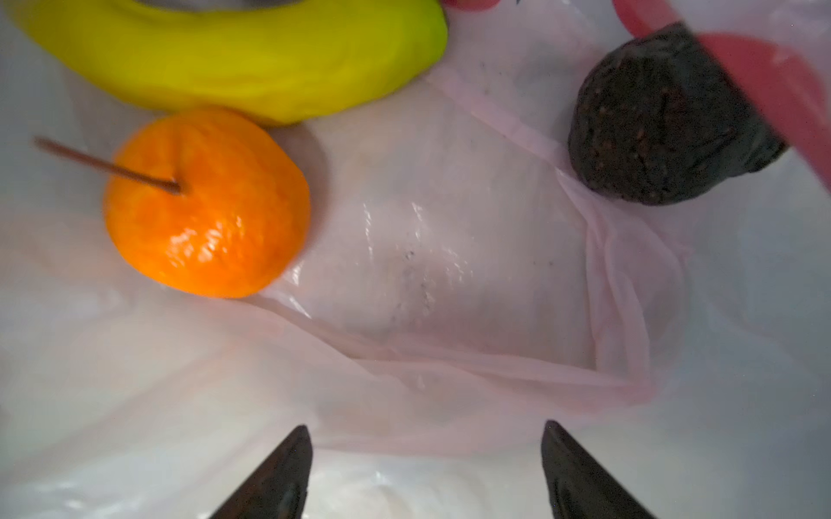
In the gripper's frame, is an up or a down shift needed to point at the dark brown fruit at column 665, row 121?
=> up
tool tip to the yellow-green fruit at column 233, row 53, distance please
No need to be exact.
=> 13 centimeters
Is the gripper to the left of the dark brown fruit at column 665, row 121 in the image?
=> yes
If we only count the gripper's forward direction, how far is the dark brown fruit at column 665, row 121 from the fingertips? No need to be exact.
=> 4 centimeters
